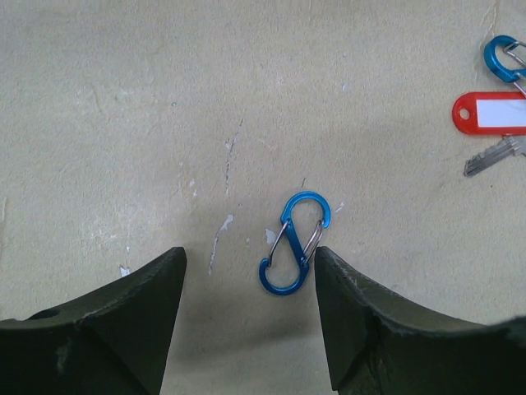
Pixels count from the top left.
Of the two ends of the x-interval covering the blue clip at x=302, y=254 and the key at x=510, y=146, which, left or right, is set by the key at x=510, y=146? Answer: right
If you rotated this photo by 180 degrees, would the blue clip at x=302, y=254 be the lower of the two, compared with the key at x=510, y=146? Answer: no
Setting something down next to the blue clip at x=302, y=254 but not between the blue clip at x=302, y=254 and the key at x=510, y=146, which side of the blue clip at x=302, y=254 should it go, left or right? Answer: left
